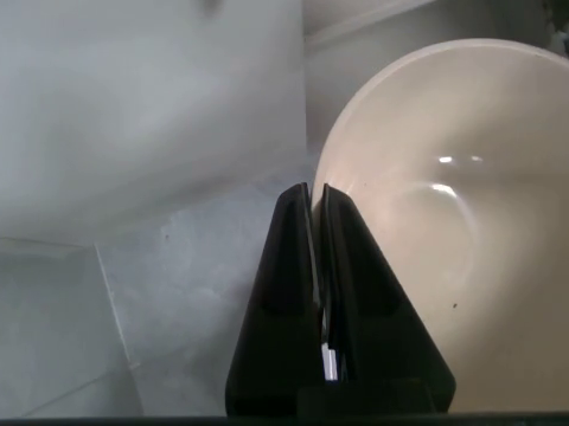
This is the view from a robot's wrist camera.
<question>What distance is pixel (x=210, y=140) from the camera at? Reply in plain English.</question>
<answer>The distance from the camera to pixel (x=210, y=140) is 406 mm.</answer>
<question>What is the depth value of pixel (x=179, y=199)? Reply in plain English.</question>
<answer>The camera is separated from pixel (x=179, y=199) by 558 mm.</answer>
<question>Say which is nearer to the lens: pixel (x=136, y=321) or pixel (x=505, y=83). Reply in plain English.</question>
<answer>In this photo, of pixel (x=136, y=321) and pixel (x=505, y=83), the one closer to the camera is pixel (x=505, y=83).</answer>
